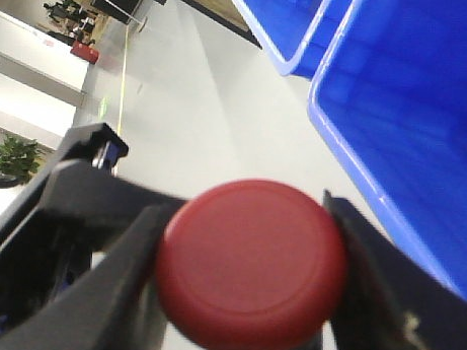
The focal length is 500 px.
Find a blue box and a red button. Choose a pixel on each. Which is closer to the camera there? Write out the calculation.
Blue box: at (444, 125), depth: about 44.2 cm
Red button: at (251, 267), depth: about 9.1 cm
Compare the depths: 9.1 < 44.2
Closer: red button
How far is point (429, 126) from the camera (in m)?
0.438
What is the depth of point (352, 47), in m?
0.393
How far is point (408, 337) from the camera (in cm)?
6.4
